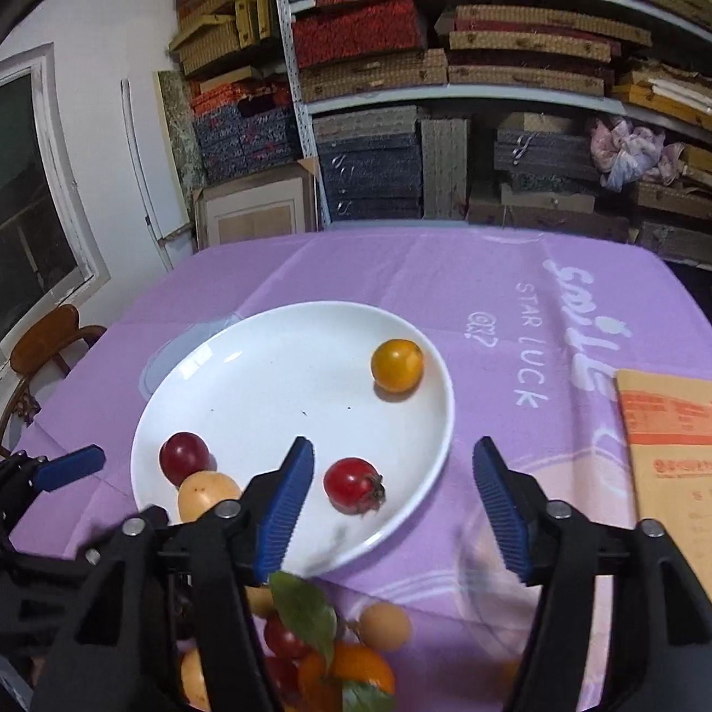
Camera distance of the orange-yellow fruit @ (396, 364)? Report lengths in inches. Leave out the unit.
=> 9.3
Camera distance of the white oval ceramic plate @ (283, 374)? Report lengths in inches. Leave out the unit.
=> 11.6
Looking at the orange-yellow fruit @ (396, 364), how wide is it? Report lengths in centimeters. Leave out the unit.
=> 3.8
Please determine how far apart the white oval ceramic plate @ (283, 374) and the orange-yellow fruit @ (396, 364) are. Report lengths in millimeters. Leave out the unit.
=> 117
